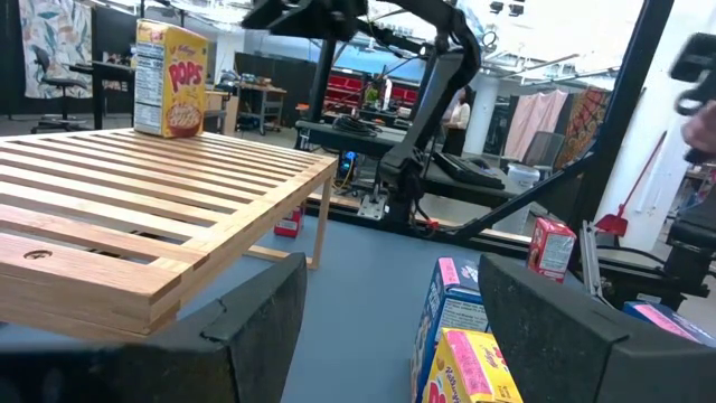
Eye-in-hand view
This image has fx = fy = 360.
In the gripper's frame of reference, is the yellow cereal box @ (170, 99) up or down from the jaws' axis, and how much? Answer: The TCP, moving up or down in the gripper's frame to center on the yellow cereal box @ (170, 99), needs to go 2.9 cm up.
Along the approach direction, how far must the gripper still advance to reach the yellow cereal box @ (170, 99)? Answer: Estimated 32.9 cm.
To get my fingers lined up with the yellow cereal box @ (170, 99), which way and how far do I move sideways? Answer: Roughly 22.9 cm left for the yellow cereal box @ (170, 99).
